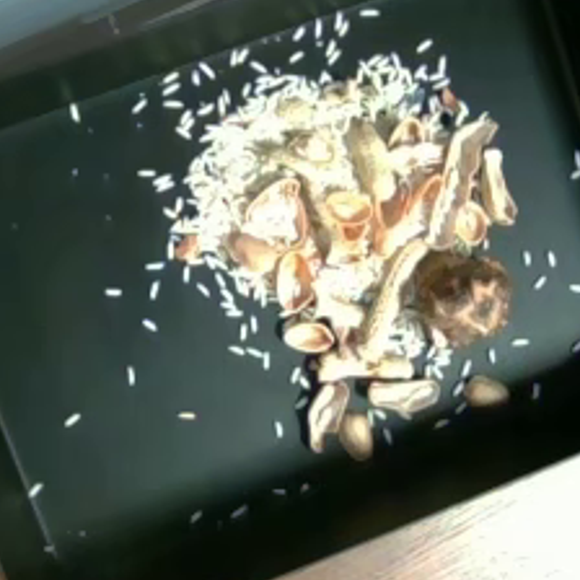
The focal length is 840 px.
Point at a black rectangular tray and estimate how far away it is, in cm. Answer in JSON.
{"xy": [182, 508], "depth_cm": 32.1}
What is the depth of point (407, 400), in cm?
32.2
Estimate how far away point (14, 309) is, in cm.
30.8
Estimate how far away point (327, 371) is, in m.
0.318
